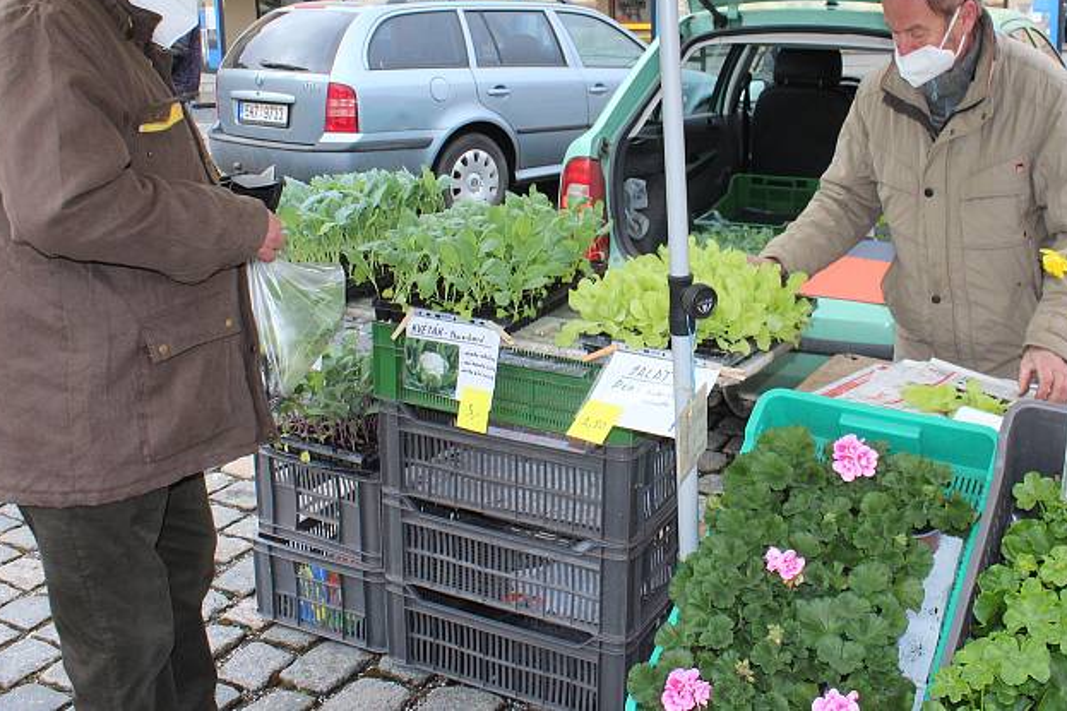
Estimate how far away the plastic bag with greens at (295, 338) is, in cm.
290.4
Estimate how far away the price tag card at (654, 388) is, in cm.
248.2
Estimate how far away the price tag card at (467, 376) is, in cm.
277.7
